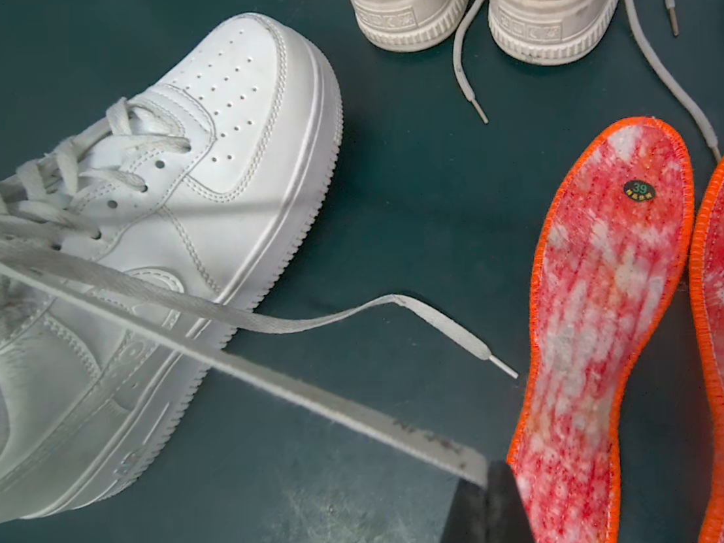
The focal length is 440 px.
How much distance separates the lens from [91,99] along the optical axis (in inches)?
16.72

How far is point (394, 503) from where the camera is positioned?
0.790 feet

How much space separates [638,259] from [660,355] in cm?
4.8

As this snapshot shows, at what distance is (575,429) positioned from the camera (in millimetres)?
196

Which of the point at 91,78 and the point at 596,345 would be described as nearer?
the point at 596,345

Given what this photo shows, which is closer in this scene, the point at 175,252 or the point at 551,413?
the point at 551,413

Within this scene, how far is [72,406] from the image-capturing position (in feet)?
0.744

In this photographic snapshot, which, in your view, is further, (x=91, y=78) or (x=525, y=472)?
(x=91, y=78)

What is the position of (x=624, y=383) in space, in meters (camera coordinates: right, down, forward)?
(0.132, 0.053, 0.201)

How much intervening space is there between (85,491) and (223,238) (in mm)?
131

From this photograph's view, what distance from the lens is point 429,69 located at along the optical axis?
30.3 centimetres

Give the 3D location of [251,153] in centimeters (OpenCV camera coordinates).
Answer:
(-5.3, -5.8, 24.6)

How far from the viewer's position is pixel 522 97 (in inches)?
10.60

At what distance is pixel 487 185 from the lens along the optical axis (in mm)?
263

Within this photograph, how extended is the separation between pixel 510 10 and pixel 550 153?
8.4 centimetres

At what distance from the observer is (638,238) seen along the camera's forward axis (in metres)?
0.210

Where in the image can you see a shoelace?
(313, 398)

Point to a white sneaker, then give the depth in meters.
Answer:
(219, 150), 0.245 meters

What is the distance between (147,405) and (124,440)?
0.062 feet
